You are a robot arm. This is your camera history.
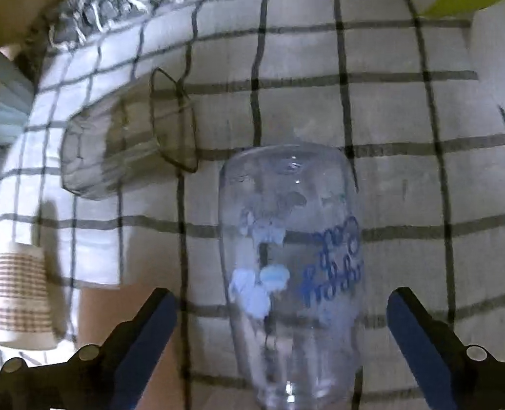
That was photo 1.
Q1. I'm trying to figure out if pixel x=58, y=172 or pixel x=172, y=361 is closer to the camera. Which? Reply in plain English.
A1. Going with pixel x=172, y=361.

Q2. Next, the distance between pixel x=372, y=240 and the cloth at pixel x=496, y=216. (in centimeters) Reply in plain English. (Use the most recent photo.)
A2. roughly 8.7 centimetres

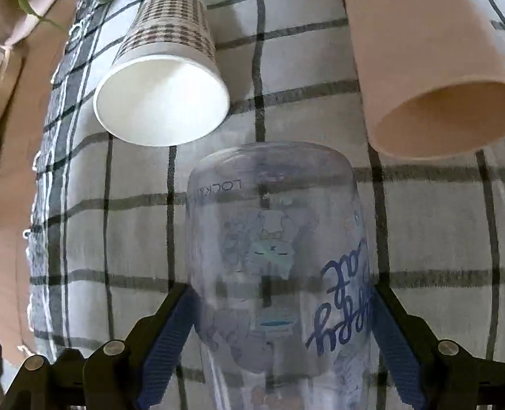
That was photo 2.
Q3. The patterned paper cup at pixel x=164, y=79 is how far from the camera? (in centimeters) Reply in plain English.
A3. Looks like 13.1 centimetres.

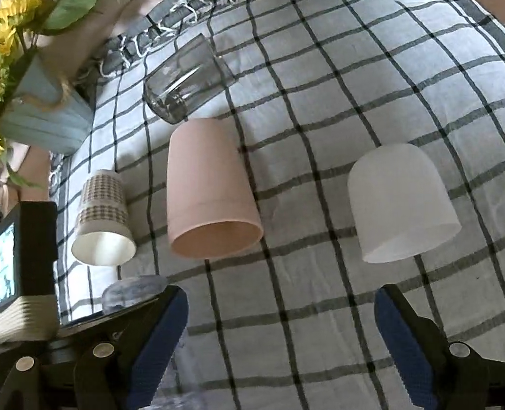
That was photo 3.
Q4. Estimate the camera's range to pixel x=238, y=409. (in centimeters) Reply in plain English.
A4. Pixel x=238, y=409 sits about 21.3 centimetres away.

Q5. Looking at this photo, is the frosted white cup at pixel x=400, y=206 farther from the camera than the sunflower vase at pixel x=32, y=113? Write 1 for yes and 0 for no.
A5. 0

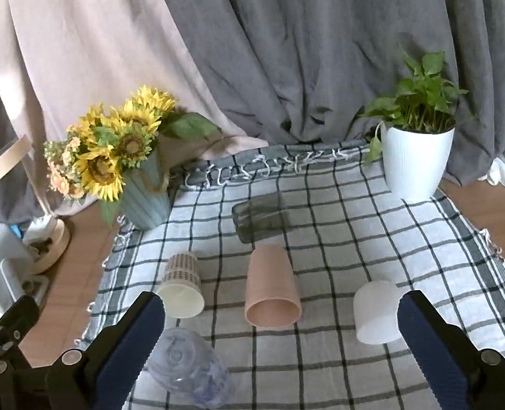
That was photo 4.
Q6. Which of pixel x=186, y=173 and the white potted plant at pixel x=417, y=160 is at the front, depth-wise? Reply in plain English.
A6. The white potted plant at pixel x=417, y=160.

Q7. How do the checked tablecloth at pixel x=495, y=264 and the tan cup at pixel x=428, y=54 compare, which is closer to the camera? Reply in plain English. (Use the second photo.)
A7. The tan cup, I think.

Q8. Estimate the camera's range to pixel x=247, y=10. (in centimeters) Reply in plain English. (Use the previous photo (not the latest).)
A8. Roughly 36.8 centimetres.

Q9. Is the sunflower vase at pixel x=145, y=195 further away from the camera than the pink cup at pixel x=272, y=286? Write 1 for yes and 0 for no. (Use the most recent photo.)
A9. 1

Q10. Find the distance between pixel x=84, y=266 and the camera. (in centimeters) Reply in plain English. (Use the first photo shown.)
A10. I'd estimate 22.5 centimetres.

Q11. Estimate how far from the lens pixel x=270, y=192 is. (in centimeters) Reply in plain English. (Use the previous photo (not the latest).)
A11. Somewhere near 26.2 centimetres.

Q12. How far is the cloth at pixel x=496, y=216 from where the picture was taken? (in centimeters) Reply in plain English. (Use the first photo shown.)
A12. Looks like 14.5 centimetres.

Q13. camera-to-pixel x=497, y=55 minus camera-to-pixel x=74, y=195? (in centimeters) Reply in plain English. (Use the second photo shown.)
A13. Looks like -15.2 centimetres.

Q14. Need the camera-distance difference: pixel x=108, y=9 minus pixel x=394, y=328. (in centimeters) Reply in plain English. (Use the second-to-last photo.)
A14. It's 27.8 centimetres farther away.

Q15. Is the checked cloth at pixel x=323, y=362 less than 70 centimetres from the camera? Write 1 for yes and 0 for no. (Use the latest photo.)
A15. 1

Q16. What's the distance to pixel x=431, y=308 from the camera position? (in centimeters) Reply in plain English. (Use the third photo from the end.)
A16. About 11.9 centimetres from the camera.

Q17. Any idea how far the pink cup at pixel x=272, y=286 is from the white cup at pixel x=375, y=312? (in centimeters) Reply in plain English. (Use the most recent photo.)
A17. Around 13.1 centimetres, point to point.

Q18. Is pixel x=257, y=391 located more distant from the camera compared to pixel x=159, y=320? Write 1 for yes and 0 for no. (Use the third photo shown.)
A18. 1

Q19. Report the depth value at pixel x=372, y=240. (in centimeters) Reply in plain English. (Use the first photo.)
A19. Close to 16.7 centimetres.

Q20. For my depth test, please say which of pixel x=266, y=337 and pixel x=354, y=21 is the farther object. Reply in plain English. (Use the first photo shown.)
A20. It would be pixel x=354, y=21.

